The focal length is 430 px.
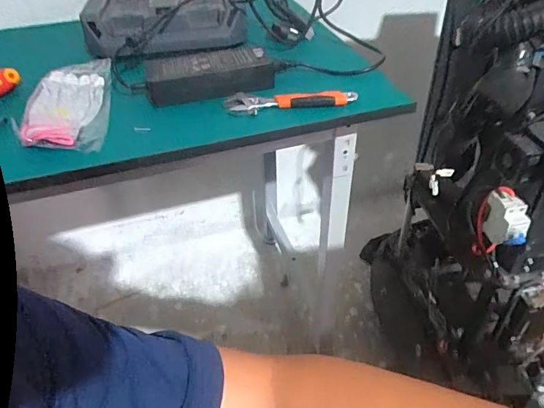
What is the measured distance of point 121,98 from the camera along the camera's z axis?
636mm

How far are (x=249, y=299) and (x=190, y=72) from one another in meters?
0.79

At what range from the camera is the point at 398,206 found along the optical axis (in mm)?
1517

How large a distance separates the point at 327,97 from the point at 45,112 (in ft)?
1.27

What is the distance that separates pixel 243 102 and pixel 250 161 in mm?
581

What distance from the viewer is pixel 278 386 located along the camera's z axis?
33.4 cm

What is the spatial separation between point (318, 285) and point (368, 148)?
0.52 metres

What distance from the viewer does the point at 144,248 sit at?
1405 mm

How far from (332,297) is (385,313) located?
176 mm

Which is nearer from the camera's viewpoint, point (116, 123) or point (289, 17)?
point (116, 123)

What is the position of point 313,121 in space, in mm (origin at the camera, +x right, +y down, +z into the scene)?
(56, -113, 586)

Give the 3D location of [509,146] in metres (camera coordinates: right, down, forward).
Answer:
(0.371, -0.090, 0.676)

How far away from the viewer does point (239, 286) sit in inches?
51.07

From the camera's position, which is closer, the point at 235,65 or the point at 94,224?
the point at 235,65

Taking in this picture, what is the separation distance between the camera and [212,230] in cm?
145.1

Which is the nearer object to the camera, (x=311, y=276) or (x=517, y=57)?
(x=517, y=57)

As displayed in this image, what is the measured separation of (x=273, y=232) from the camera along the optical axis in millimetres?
1393

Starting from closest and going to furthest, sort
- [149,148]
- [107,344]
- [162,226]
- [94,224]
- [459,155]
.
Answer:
[107,344]
[149,148]
[459,155]
[94,224]
[162,226]

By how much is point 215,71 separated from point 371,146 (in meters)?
0.95

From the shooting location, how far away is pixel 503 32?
59.2 centimetres

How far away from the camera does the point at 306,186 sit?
144.4cm

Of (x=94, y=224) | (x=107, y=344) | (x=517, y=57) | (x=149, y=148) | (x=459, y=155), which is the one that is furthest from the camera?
(x=94, y=224)

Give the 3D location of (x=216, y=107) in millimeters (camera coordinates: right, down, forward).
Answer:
(-78, -136, 610)
